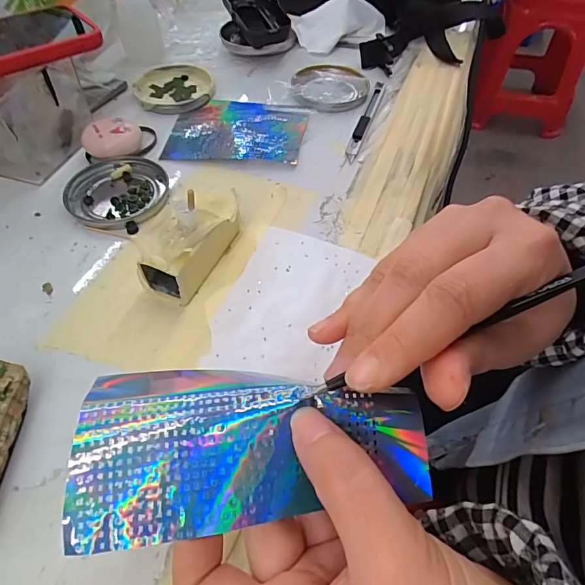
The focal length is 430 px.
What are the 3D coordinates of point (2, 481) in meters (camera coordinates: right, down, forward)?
(-0.145, 0.095, 0.215)

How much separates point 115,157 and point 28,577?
0.300 m

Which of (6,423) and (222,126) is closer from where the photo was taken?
(6,423)

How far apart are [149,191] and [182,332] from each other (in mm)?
142

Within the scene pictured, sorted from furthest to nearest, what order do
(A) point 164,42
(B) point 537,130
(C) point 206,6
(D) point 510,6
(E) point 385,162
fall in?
(B) point 537,130
(D) point 510,6
(C) point 206,6
(A) point 164,42
(E) point 385,162

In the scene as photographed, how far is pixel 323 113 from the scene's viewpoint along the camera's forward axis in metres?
0.418

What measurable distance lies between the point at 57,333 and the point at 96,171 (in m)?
0.157

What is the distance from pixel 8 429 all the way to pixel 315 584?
168mm

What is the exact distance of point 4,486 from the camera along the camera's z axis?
0.706ft

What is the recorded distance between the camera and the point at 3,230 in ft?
1.071

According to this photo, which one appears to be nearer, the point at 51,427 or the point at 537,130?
the point at 51,427

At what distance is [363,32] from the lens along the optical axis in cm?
52.4

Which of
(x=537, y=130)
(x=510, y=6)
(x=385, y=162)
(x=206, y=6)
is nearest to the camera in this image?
(x=385, y=162)

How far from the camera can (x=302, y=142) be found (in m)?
0.397

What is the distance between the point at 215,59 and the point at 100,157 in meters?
0.208

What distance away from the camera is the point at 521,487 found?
264mm

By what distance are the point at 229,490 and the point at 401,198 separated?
26.8 centimetres

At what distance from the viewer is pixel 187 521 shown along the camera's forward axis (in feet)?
0.461

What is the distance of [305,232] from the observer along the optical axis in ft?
1.062

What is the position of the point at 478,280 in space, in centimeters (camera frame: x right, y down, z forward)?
(6.1, -0.4, 14.0)

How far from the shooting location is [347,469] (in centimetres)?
13.1

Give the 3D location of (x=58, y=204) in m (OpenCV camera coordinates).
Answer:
(-0.185, -0.069, 0.338)

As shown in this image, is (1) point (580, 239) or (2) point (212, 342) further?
(2) point (212, 342)
